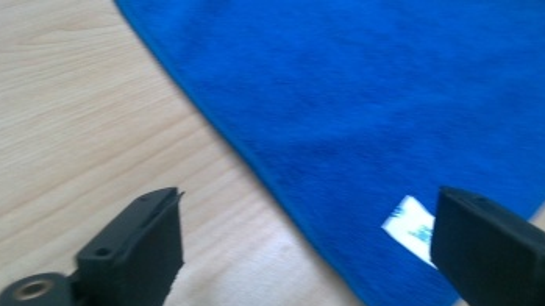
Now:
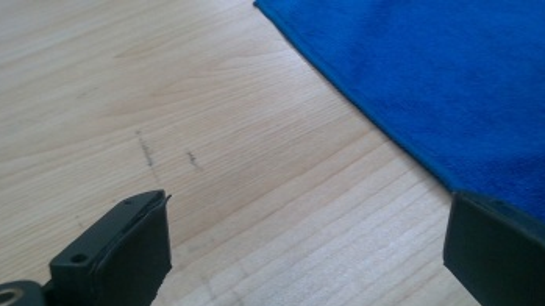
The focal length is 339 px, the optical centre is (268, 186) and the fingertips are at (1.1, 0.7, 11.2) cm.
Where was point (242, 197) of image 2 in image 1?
[29, 191]
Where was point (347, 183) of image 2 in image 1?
[153, 171]
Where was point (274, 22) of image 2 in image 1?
out of view
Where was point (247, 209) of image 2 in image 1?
[31, 205]
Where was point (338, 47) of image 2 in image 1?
[171, 24]
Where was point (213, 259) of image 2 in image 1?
out of view
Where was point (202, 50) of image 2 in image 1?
[17, 20]
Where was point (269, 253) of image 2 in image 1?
[46, 255]
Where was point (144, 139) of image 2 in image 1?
out of view
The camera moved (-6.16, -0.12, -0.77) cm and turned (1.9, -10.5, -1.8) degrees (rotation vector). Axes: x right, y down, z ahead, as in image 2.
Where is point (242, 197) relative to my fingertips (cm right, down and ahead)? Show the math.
In image 1: (29, 191)
Lens distortion: small
Corrected for the turn = (29, 191) rotated by (-1.9, 10.5, 1.8) degrees = (112, 195)
Parallax in x = 112 - 242 = -130 px
Pixels from centre = 112 - 268 = -156 px
Depth = (focal length × move right - pixels from centre × move ahead) / parallax = (339 × (-6.16) - (-156) × (-0.77)) / (-130) = (-2088.24 - 120.12) / (-130) = -2208.36 / (-130) = 17.0 cm
Right of the camera = (x - centre x) × depth / focal length = (242 - 268) × 17.0 / 339 = -1.3 cm
Down from the camera = (y - centre y) × depth / focal length = (197 - 186) × 17.0 / 339 = 0.6 cm
Offset = (right, down, depth) - fingertips = (-1.3, 0.6, 17.0) - (1.1, 0.7, 11.2) = (-2.4, -0.1, 5.8) cm
Is that point where the fingertips would close? no
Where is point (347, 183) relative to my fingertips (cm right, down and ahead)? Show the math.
In image 1: (153, 171)
Lens distortion: small
Corrected for the turn = (153, 171) rotated by (-1.9, 10.5, 1.8) degrees = (219, 180)
Parallax in x = 219 - 347 = -128 px
Pixels from centre = 219 - 268 = -49 px
Depth = (focal length × move right - pixels from centre × move ahead) / parallax = (339 × (-6.16) - (-49) × (-0.77)) / (-128) = (-2088.24 - 37.73) / (-128) = -2125.97 / (-128) = 16.6 cm
Right of the camera = (x - centre x) × depth / focal length = (347 - 268) × 16.6 / 339 = 3.9 cm
Down from the camera = (y - centre y) × depth / focal length = (183 - 186) × 16.6 / 339 = -0.1 cm
Offset = (right, down, depth) - fingertips = (3.9, -0.1, 16.6) - (1.1, 0.7, 11.2) = (2.8, -0.8, 5.4) cm
Is that point where the fingertips would close? no
